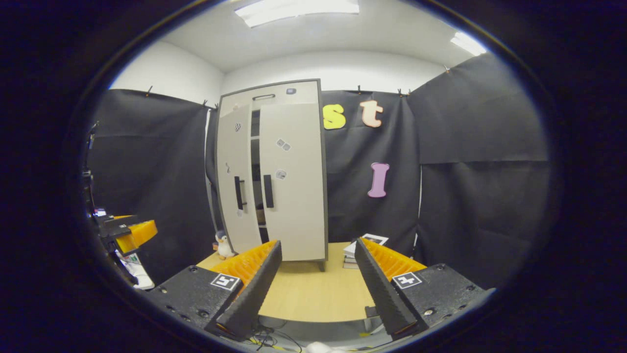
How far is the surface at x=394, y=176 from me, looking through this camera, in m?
1.16
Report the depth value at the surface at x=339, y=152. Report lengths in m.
1.22
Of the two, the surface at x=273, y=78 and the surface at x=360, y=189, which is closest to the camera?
surface at x=360, y=189
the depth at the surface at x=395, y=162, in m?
1.16
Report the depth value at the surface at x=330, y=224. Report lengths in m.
1.25
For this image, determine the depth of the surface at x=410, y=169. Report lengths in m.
1.13
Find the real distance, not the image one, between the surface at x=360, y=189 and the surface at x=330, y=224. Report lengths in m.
0.41
